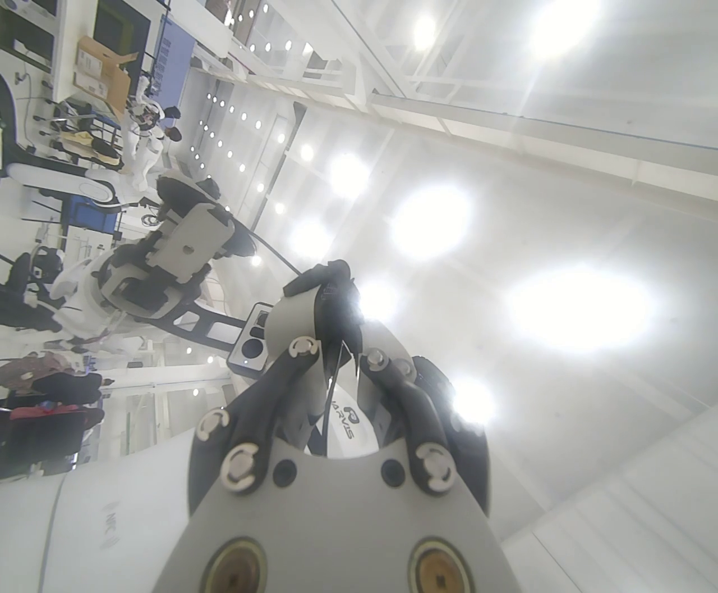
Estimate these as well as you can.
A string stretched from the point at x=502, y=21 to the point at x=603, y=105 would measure 1.93 m.
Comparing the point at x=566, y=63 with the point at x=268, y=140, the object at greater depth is the point at x=268, y=140.
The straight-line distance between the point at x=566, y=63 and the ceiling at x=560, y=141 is 0.99 m.
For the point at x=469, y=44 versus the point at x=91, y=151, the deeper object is the point at x=469, y=44.
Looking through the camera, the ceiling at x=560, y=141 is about 3.15 m away.
